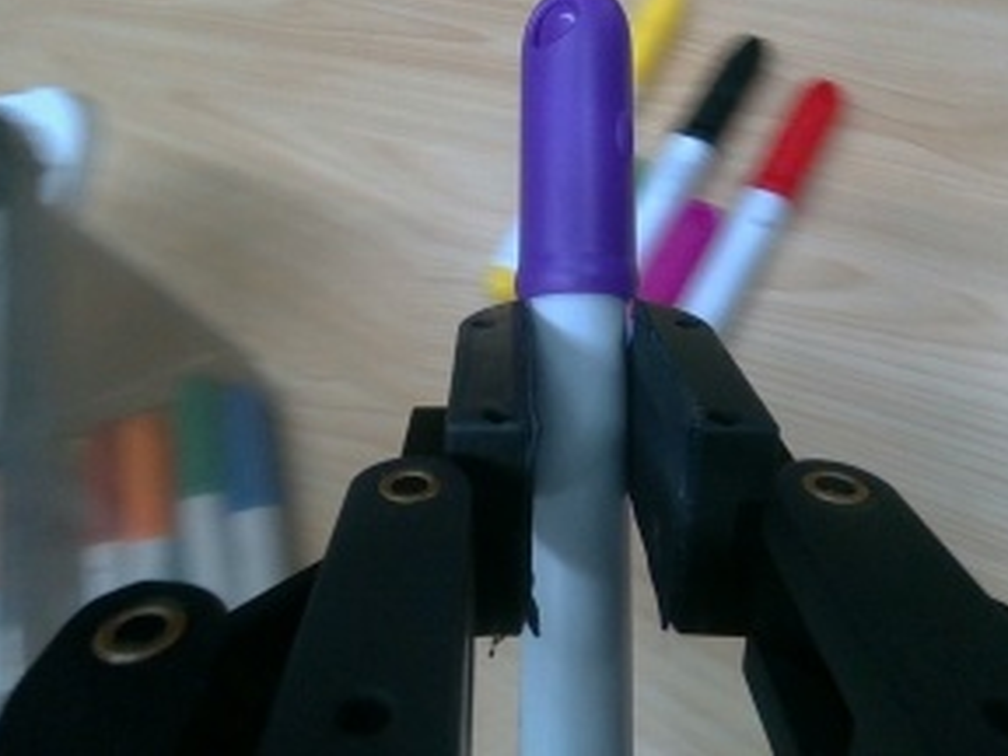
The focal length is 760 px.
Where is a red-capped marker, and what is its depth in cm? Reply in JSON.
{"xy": [722, 278], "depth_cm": 23.3}
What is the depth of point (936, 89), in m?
0.249
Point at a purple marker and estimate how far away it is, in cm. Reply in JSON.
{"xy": [579, 274], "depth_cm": 10.2}
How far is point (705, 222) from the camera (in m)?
0.243
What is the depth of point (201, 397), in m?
0.270
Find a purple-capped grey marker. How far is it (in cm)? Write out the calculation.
Pixel: (579, 50)
Edge pixels: (523, 141), (631, 141)
Size in the image = 631 - 523 = 108 px
Physical size: about 1.6 cm
Distance = focal length * physical size / size in the image = 760 * 1.6 / 108 = 11.3 cm
